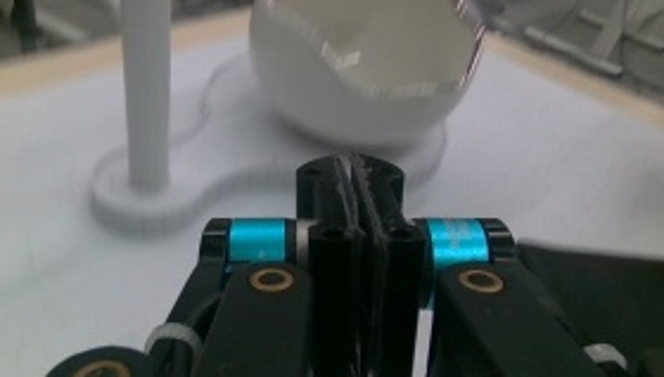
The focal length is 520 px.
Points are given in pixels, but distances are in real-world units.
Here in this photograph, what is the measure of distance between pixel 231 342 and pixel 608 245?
1.060 ft

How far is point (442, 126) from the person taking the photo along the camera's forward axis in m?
0.372

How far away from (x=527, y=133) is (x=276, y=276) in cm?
38.8

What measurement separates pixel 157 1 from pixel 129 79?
3.8cm

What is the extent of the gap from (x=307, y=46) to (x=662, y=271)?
0.740ft

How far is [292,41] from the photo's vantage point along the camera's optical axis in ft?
0.868

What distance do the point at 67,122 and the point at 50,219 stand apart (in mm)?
87

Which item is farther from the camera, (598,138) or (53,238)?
(598,138)

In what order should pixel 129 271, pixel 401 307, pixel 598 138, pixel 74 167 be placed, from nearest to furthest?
pixel 401 307, pixel 129 271, pixel 74 167, pixel 598 138

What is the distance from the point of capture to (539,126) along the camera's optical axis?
1.436ft

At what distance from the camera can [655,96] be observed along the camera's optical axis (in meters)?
2.363

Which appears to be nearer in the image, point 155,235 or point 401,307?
point 401,307

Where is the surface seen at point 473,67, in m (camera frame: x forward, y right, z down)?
(0.297, 0.079, -0.068)

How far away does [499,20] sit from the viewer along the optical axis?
277.2 cm

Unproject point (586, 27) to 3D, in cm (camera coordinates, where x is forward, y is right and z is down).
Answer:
(297.7, 141.9, -90.1)

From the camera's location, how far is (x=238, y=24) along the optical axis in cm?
46.6

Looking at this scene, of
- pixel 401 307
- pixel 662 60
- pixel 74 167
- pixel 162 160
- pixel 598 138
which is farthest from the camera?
pixel 662 60

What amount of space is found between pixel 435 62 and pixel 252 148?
0.127 metres

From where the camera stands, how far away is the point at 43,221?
0.786ft

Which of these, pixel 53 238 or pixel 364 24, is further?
pixel 364 24

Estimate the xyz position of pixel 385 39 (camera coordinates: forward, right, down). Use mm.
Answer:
(347, 35, -99)

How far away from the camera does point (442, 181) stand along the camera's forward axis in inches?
13.46

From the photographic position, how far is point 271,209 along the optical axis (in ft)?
0.928
